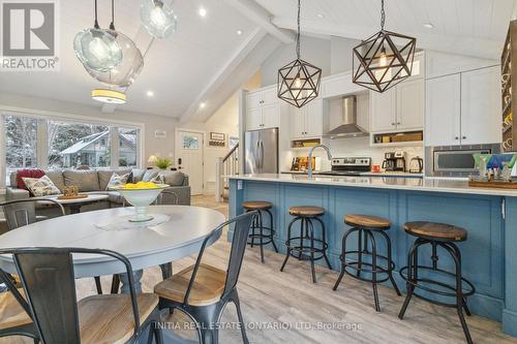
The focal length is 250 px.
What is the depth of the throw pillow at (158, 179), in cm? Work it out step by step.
Edges: (149, 180), (165, 181)
Physical size ≈ 33.0 cm
Size in pixels = sqrt((165 - 149)^2 + (181 - 180)^2) = 16 px
Distance = focal length * physical size / size in pixels = 250 * 33.0 / 16 = 515.6 cm
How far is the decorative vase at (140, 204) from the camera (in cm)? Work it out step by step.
Edges: (117, 187), (166, 187)
Physical size ≈ 28.8 cm
Size in pixels = 166 - 117 = 49 px
Distance = focal length * physical size / size in pixels = 250 * 28.8 / 49 = 146.9 cm
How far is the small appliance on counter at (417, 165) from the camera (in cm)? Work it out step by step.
Edges: (416, 156), (416, 173)
Physical size ≈ 28.0 cm
Size in pixels = 173 - 156 = 17 px
Distance = focal length * physical size / size in pixels = 250 * 28.0 / 17 = 411.8 cm
